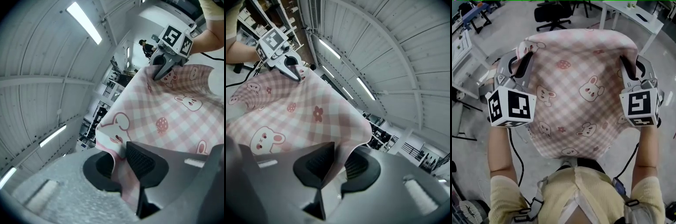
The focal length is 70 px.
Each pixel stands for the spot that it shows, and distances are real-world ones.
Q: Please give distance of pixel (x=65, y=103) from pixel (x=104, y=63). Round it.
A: 2.2m
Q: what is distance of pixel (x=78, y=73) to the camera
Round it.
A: 1.8m
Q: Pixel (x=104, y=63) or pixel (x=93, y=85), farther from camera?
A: pixel (x=93, y=85)
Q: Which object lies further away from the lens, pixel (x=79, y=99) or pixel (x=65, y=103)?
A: pixel (x=79, y=99)
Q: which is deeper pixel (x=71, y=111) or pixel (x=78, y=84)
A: pixel (x=71, y=111)
